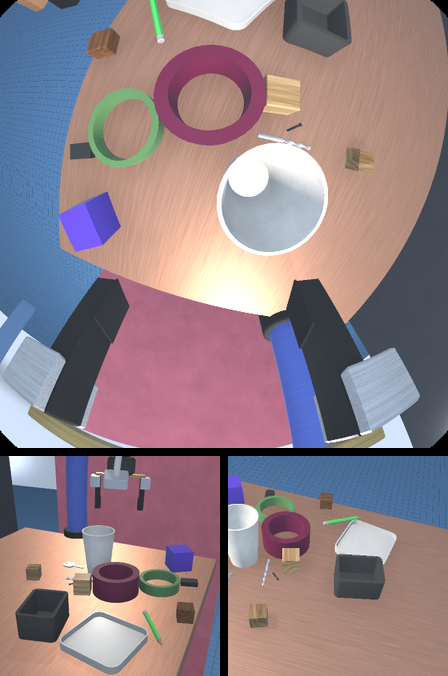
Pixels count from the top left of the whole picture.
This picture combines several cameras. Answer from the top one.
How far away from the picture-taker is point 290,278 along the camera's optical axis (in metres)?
0.29

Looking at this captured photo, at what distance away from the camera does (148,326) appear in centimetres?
43.1

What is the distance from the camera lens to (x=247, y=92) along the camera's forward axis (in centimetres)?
16.1

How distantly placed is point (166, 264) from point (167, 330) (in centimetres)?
30.1

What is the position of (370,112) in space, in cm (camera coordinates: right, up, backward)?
(21.4, 16.3, -18.5)

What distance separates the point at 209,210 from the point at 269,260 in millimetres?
117

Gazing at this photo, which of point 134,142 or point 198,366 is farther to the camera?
point 198,366

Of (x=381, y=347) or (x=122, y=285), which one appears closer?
(x=381, y=347)

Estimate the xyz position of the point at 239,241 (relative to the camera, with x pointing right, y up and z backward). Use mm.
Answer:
(11, -12, -128)

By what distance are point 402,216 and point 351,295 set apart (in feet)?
0.65

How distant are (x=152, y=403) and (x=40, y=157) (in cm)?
169.9

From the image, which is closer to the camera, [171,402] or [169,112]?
[169,112]

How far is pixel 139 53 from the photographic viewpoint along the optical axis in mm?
149

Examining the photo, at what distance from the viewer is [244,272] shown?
0.28m

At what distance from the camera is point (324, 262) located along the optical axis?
280 mm

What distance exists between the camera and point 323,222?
0.25m

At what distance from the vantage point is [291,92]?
5.88 inches

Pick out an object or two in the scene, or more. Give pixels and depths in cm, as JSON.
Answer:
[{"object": "bolt", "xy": [294, 127], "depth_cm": 19.5}, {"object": "cup", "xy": [272, 199], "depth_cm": 19.6}, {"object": "block", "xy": [282, 95], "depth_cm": 15.1}]
